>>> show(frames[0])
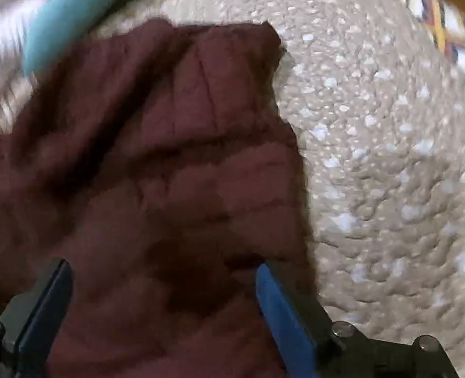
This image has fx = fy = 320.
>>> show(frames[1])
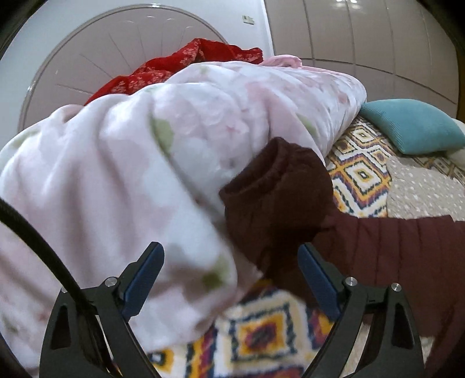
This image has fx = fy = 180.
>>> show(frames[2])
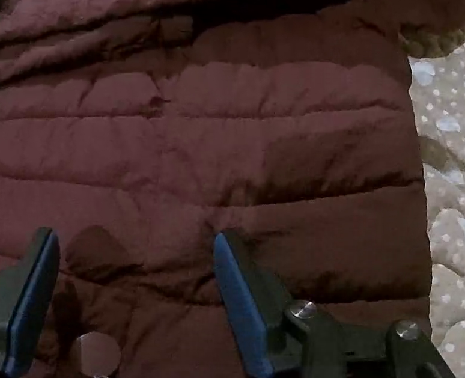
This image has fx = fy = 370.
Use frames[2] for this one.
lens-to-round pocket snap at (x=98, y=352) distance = 0.101 m
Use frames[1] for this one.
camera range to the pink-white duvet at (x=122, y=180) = 0.117 m
